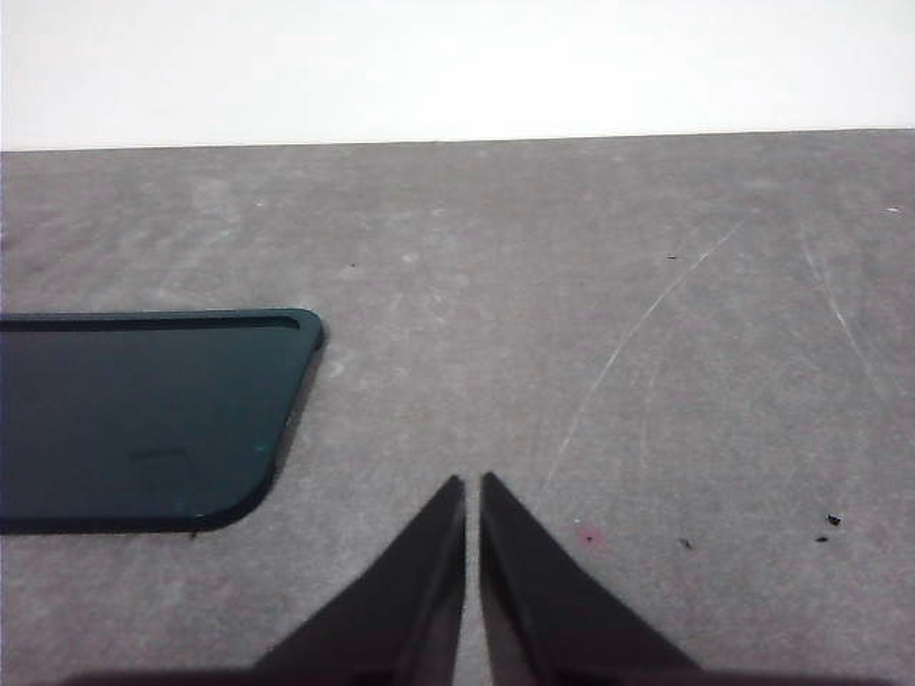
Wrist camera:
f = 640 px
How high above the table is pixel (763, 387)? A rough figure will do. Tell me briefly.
It's 0 inches up.
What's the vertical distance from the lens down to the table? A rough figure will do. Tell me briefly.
The camera is at 8 inches.
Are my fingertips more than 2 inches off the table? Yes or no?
yes
